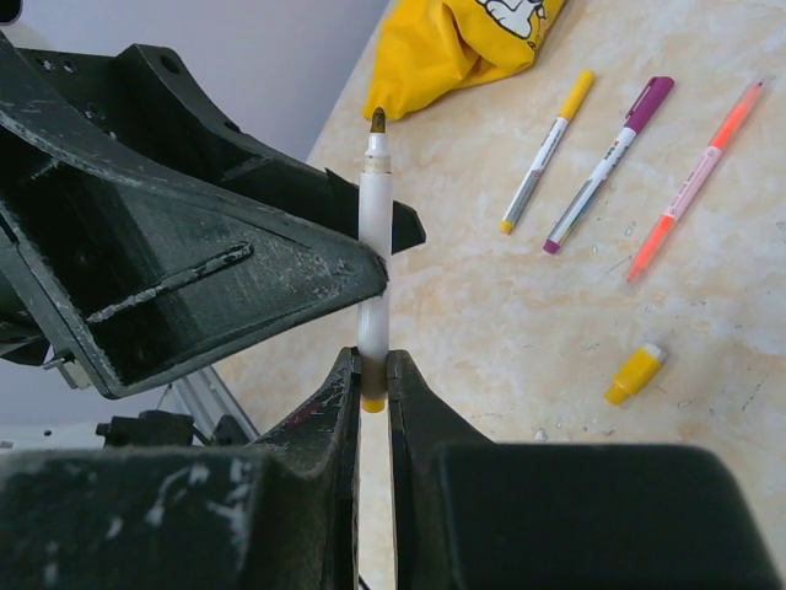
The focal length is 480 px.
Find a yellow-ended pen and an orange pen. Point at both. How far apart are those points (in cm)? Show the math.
Yellow-ended pen: pixel (585, 80), depth ~ 37.2 cm
Orange pen: pixel (710, 156), depth ~ 28.3 cm
Offset in the image plane ~ 9.4 cm
Depth offset = 37.2 - 28.3 = 8.9 cm
Distance = sqrt(offset in the image plane**2 + depth offset**2) = sqrt(9.4**2 + 8.9**2) = 12.9 cm
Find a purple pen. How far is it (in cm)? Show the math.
Pixel: (658, 86)
Edges: (544, 250), (666, 76)
Span in pixels = sqrt((666 - 544)**2 + (250 - 76)**2) = 213 px
True span ~ 14.1 cm
Depth = focal length * true span / span in pixels = 480 * 14.1 / 213 = 31.8 cm
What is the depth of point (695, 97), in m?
0.31
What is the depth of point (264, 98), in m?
0.70
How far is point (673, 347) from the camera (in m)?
0.27
